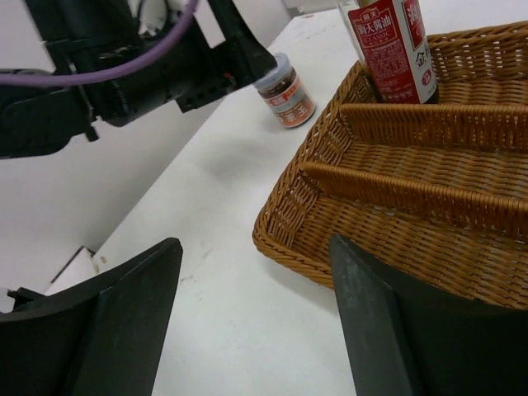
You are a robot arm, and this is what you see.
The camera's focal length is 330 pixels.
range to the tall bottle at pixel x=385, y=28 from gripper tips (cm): 23.7
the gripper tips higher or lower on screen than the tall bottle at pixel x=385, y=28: lower
